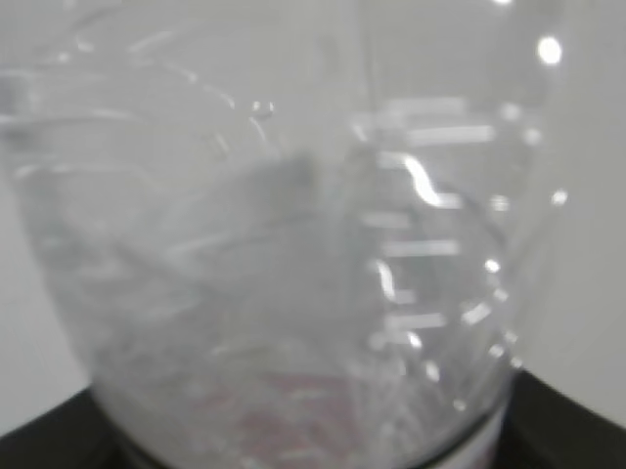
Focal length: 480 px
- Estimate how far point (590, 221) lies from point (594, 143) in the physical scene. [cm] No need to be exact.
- 5 cm
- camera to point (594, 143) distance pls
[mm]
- 289 mm
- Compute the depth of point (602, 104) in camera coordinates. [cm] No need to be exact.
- 29 cm
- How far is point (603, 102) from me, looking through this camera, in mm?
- 293 mm
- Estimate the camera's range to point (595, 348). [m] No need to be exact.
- 0.26 m
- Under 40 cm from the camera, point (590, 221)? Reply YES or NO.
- YES
